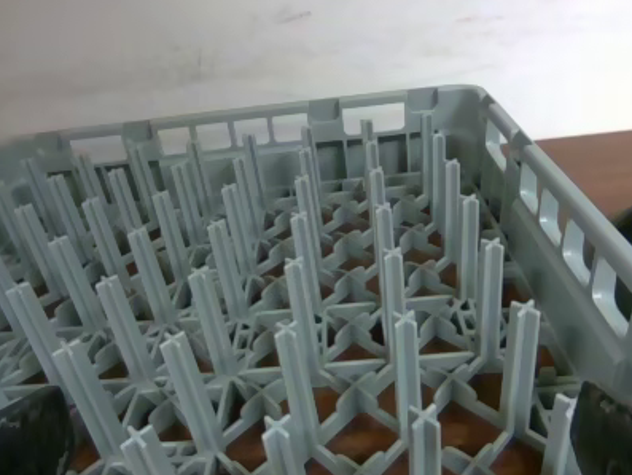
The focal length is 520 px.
Pixel <301, 249> lies at roughly 33.4 centimetres from the camera.
The 3D distance between pixel <301, 249> and pixel <124, 105> comes to 37.7 centimetres.
The real-world distance between pixel <621, 453> and pixel <153, 40> is approximately 58.9 centimetres.
The z-distance from the camera to pixel <621, 453> is 8.0 centimetres.
In this photo, of pixel <153, 40> and pixel <365, 343>, the one closer to the camera is pixel <365, 343>.
Measured in 3D, the distance from pixel <51, 54> to pixel <365, 343> is 48.7 centimetres.
The distance between the lens and pixel <518, 203> is 37.2 centimetres.
In this image, the depth of pixel <51, 54> is roughly 57.3 centimetres.
